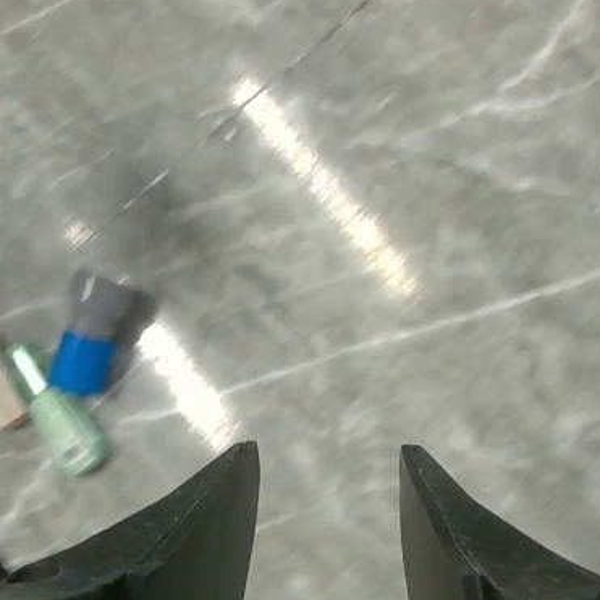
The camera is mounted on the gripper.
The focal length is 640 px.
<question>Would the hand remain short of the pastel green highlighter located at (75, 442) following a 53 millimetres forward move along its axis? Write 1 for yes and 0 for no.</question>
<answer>1</answer>
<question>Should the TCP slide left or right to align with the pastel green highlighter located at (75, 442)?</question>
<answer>Left, no doubt.</answer>
